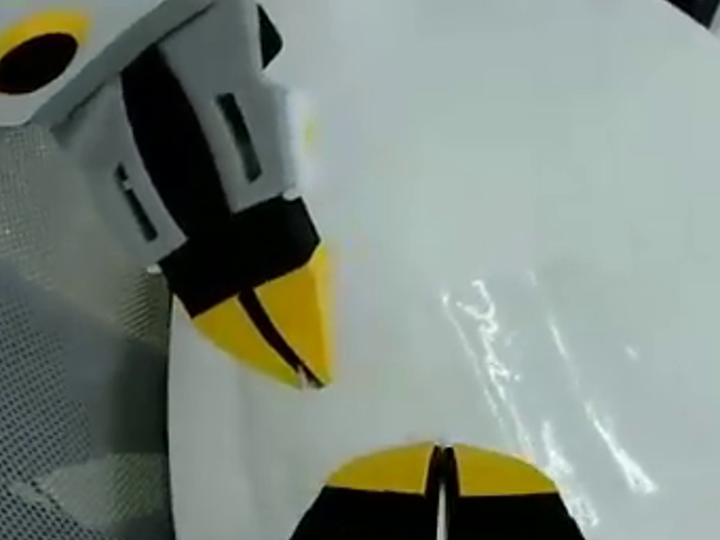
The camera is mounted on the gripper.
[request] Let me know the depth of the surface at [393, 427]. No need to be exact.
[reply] 22 centimetres
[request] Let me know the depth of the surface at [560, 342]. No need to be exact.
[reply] 26 centimetres
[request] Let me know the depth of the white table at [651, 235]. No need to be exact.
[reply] 32 centimetres
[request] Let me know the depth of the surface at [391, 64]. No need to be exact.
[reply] 45 centimetres
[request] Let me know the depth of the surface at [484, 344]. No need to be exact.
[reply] 25 centimetres
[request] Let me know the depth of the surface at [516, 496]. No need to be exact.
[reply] 8 centimetres
